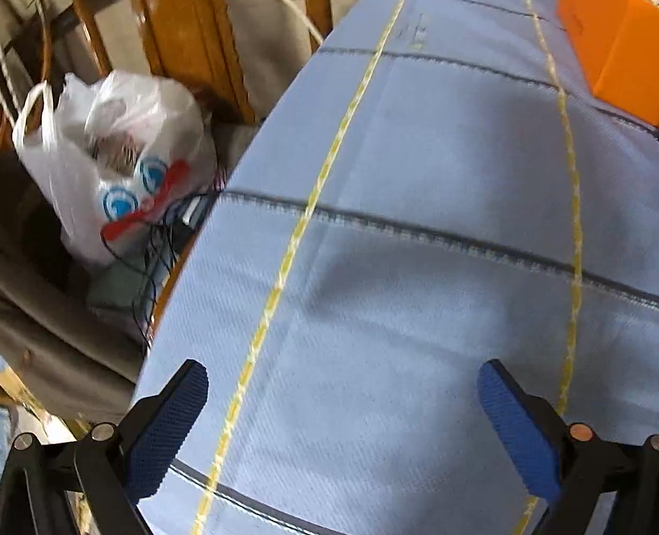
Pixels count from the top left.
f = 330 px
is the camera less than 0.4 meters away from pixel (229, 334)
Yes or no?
Yes.

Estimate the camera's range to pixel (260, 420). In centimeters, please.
14.3 centimeters.

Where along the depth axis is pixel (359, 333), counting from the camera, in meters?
0.151 meters.

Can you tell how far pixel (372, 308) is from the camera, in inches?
6.1 inches.

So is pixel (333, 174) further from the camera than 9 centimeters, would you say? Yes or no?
Yes.

